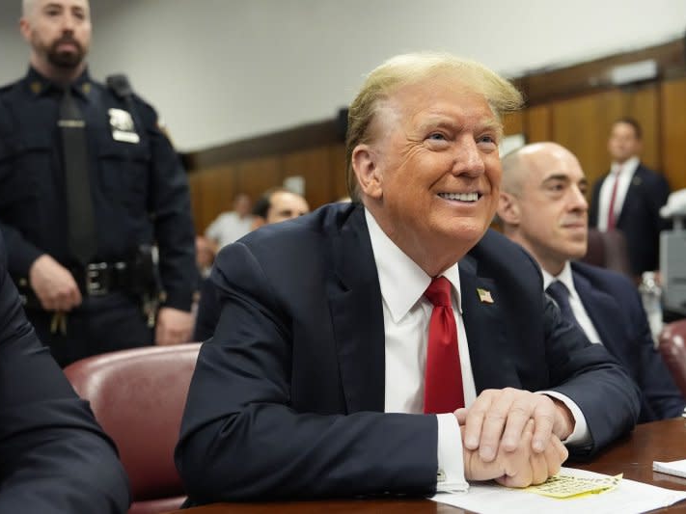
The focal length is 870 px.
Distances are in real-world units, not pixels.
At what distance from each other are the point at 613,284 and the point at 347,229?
1.42 metres

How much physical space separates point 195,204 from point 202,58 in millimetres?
2397

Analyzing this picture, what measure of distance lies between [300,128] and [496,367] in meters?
9.41

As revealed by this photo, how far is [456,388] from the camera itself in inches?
61.6

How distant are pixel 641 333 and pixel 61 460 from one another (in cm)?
196

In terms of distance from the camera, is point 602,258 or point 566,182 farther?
point 602,258

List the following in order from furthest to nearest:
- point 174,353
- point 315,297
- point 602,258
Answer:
point 602,258
point 174,353
point 315,297

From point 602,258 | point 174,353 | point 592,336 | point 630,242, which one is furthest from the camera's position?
point 630,242

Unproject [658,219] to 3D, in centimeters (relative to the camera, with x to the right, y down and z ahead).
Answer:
(261, -31, 720)

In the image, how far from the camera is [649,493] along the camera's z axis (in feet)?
3.82

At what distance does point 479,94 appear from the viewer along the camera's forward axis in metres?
1.58

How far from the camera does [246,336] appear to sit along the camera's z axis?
4.80 ft

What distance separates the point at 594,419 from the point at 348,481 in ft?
1.50

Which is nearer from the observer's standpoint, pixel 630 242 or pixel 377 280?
pixel 377 280

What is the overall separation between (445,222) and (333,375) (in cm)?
34

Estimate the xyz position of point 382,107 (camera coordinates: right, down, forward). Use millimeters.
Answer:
(74, -279, 1632)

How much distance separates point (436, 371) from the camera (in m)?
1.55

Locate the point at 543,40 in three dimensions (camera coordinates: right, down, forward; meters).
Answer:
(1.83, -1.98, 7.96)

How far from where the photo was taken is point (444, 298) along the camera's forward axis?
1.63 meters

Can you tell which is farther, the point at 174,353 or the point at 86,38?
the point at 86,38

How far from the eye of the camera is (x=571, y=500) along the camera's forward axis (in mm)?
1151

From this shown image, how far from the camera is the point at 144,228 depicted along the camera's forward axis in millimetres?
3157

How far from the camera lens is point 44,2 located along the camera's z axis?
2948 millimetres
